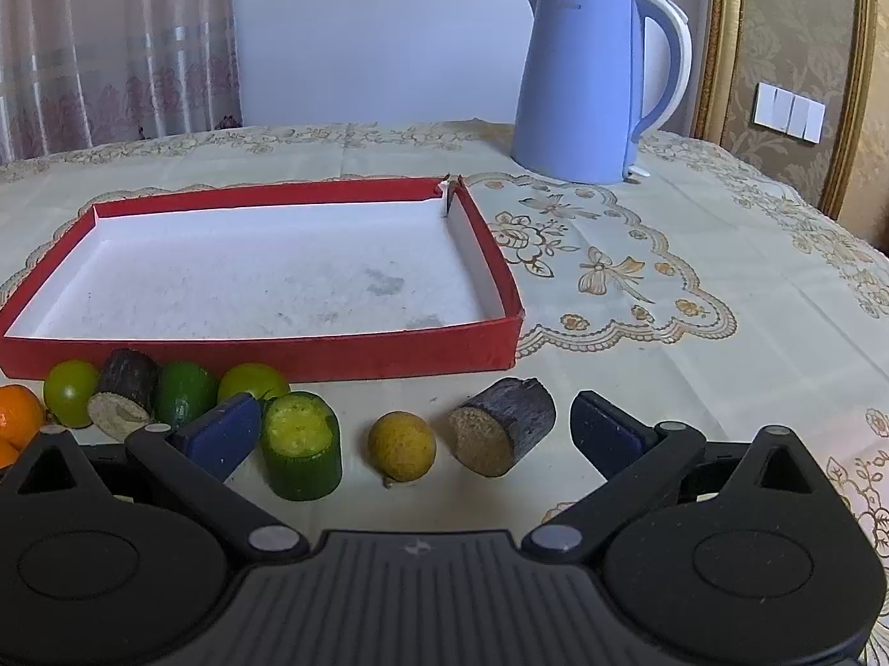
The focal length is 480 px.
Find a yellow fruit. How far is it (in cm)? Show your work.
Pixel: (402, 444)
Edge pixels: (366, 447), (437, 447)
Size in pixels = 437 - 366 = 71 px
True size ≈ 2.9 cm
Depth = focal length × true size / size in pixels = 480 × 2.9 / 71 = 19.6 cm
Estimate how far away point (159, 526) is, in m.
0.054
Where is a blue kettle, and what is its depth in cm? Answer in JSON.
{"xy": [588, 85], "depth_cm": 46.8}
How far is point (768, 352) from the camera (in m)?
0.264
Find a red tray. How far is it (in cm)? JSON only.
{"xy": [259, 352], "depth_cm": 21.8}
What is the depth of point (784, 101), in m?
0.721
